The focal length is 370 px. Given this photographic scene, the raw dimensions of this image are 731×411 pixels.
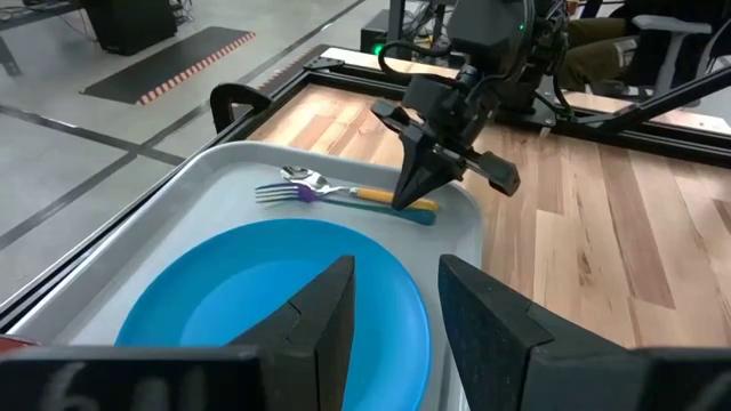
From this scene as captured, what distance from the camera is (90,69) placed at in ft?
8.962

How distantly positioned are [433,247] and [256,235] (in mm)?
188

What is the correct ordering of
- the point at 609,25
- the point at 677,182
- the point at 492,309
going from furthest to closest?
the point at 609,25
the point at 677,182
the point at 492,309

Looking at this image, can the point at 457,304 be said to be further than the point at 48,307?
No

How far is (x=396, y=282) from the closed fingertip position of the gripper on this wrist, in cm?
24.4

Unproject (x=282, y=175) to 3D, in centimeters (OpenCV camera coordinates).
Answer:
(-10.7, -4.2, 46.3)

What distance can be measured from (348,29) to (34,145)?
2701mm

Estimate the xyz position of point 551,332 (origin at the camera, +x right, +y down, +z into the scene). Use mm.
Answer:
(31, 21, 62)

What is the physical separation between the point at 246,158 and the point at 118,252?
191 mm

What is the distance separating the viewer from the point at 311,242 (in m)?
0.388

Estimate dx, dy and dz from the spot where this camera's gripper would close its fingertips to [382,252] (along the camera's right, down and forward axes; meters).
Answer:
(0.004, 0.025, 0.257)

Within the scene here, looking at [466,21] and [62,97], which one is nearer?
[466,21]

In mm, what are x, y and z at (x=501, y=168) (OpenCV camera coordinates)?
(127, -38, 349)

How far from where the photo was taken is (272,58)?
301.8 cm

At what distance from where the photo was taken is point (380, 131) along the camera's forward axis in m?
0.579

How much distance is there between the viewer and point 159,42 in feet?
10.403

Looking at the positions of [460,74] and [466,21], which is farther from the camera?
[460,74]

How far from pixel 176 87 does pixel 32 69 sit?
1.134 meters

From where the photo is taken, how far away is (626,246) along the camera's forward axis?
1.374ft

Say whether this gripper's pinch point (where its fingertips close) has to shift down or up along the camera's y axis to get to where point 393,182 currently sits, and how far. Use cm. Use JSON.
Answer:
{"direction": "up", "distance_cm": 5.2}

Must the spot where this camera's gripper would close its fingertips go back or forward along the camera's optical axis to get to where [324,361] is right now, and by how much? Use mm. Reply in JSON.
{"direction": "back", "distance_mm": 46}

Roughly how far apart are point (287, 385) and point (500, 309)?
4.5 cm

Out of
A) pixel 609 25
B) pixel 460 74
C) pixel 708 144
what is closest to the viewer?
pixel 460 74

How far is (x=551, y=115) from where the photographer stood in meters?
0.586

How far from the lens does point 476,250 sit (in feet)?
1.217

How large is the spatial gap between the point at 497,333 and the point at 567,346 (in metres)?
0.014

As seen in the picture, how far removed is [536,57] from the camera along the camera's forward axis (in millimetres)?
530
